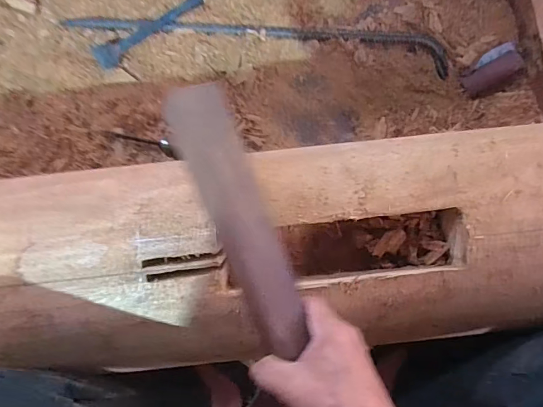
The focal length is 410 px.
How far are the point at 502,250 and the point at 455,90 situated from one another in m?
0.458

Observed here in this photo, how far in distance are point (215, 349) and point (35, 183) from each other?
11.40 inches

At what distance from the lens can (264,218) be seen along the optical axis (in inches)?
14.85

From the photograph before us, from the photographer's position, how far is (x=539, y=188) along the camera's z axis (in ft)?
1.412

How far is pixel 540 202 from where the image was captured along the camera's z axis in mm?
426

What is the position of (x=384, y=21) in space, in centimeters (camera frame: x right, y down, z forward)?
(22.7, -36.6, 82.2)

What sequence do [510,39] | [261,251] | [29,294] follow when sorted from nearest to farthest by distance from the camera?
[261,251] < [29,294] < [510,39]

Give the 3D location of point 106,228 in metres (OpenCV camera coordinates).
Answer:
(-0.177, 0.027, 0.439)

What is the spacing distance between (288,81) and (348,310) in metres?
0.526

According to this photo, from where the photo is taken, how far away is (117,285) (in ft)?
1.406

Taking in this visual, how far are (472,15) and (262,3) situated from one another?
409 mm

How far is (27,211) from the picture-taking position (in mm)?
457

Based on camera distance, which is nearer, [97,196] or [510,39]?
[97,196]

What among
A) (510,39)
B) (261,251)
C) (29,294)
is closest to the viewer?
(261,251)

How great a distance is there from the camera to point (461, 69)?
78.1 centimetres

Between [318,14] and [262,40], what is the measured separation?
0.127 meters

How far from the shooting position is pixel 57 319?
43.7 centimetres

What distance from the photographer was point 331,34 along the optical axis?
0.812 metres

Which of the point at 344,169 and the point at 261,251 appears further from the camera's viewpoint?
the point at 344,169

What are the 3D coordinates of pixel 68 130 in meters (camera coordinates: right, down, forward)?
(-0.395, -0.141, 0.796)

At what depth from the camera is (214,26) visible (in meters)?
0.820

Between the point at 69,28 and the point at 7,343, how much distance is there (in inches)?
25.81

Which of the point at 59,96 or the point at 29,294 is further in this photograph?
the point at 59,96
